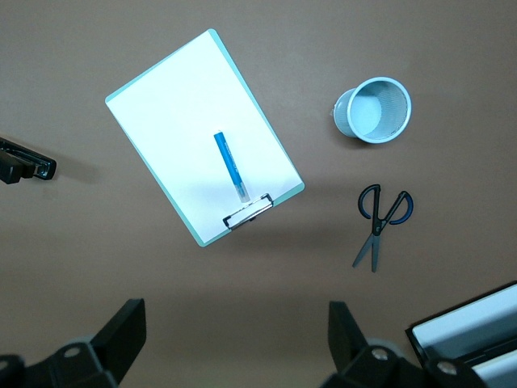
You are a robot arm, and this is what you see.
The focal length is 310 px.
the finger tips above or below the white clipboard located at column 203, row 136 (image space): below
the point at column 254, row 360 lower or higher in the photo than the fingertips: lower
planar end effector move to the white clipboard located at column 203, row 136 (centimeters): 8.3 left, 11.8 up
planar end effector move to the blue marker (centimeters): 3.7 left, 6.4 up
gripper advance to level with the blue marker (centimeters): 38.2
